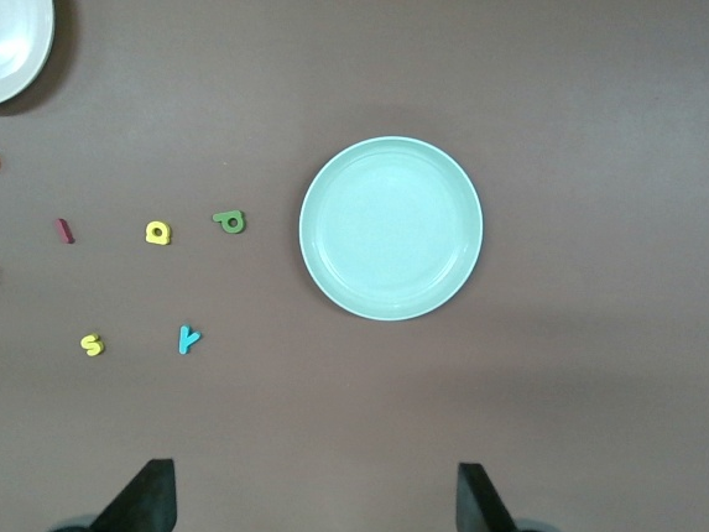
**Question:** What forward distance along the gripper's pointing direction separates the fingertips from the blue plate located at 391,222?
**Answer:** The blue plate located at 391,222 is 38.8cm ahead.

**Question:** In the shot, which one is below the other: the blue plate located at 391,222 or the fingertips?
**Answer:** In the shot, the fingertips are below the blue plate located at 391,222.

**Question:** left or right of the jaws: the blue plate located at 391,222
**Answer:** That's right.

